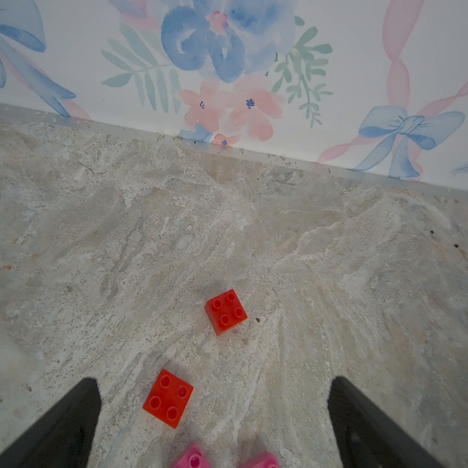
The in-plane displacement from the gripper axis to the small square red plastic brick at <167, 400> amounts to 4cm left and 12cm down.
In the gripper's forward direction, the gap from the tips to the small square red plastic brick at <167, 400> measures 7cm.
